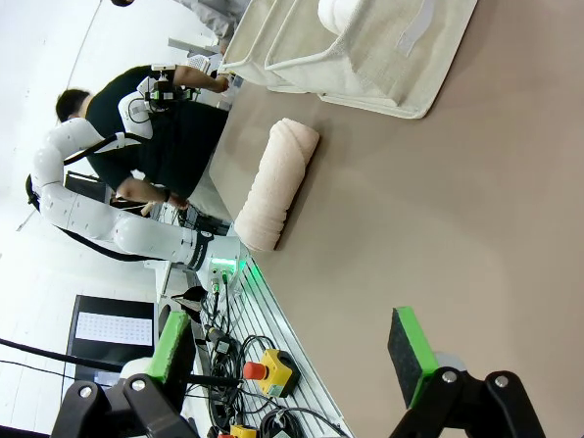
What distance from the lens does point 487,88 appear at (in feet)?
0.954

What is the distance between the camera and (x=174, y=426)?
0.077 metres

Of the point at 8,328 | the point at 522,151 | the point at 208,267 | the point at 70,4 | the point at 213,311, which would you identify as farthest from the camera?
the point at 70,4

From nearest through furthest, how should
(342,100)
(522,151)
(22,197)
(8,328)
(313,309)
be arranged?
(522,151), (313,309), (342,100), (8,328), (22,197)

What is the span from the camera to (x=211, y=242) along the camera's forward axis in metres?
1.072

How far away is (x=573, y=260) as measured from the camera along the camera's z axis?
191 mm

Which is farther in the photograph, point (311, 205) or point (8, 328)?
point (8, 328)

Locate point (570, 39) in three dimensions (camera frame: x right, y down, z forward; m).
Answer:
(0.242, -0.159, 0.210)

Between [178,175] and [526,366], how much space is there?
124.8cm

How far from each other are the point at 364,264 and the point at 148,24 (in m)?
4.561

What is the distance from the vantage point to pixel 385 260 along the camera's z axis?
364 mm

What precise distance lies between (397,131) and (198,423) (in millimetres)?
1080

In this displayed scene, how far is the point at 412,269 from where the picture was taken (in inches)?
12.93

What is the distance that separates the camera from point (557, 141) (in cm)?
21.9

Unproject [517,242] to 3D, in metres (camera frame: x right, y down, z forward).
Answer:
(0.175, 0.018, 0.236)

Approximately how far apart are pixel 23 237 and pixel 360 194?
4.415 metres

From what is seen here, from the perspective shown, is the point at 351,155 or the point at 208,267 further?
the point at 208,267

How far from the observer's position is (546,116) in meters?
0.230

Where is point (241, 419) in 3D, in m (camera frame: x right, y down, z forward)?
(-0.136, 0.532, 0.830)

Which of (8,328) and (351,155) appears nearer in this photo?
(351,155)

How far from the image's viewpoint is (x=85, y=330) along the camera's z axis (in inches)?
44.71

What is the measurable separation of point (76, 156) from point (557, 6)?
45.92 inches

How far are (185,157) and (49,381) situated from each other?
7.559 ft
